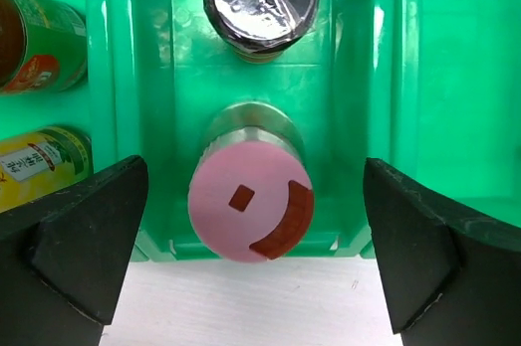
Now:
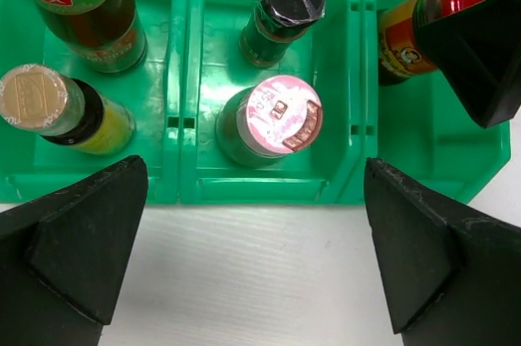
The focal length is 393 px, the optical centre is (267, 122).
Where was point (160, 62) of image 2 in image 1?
hidden
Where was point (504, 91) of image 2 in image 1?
moved
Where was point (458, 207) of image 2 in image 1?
on the gripper
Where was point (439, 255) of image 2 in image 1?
on the gripper
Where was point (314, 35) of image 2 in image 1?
[334, 5]
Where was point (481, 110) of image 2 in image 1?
moved
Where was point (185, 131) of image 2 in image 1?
hidden
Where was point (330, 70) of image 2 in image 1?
[350, 76]
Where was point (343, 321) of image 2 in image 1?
out of view
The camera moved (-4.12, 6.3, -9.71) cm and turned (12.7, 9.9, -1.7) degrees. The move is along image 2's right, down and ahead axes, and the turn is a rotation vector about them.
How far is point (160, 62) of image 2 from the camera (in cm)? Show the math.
Match in image 1: hidden, so can't triangulate
Estimated depth: about 32.1 cm
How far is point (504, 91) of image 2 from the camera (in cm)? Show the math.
Match in image 1: it moved, so can't triangulate
Estimated depth: about 17.7 cm
